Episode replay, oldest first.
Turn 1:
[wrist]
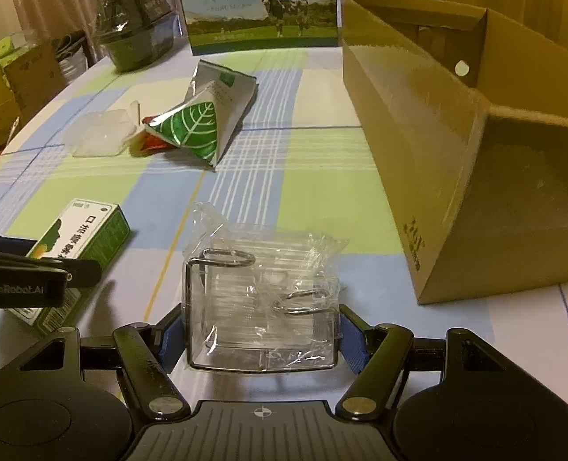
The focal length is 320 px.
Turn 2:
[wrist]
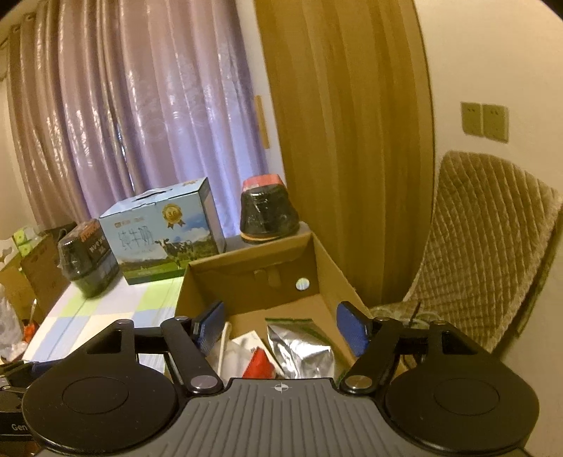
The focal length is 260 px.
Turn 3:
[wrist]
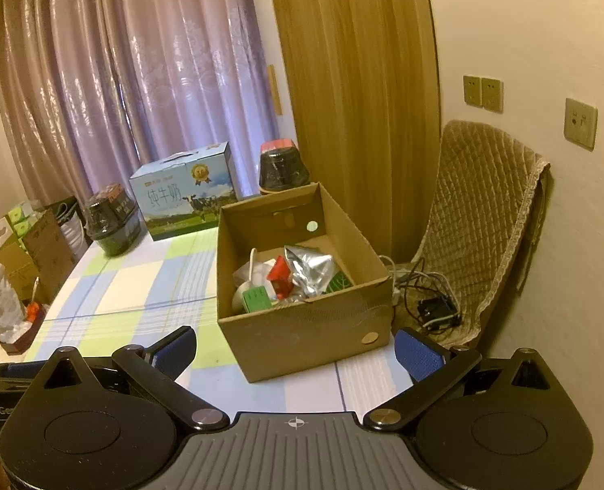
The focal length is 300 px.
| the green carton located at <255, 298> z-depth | 37.3 cm |
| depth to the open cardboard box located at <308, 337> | 36.8 cm |
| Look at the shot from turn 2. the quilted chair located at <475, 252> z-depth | 54.8 cm |
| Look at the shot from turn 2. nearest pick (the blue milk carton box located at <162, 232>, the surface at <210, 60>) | The blue milk carton box located at <162, 232> |
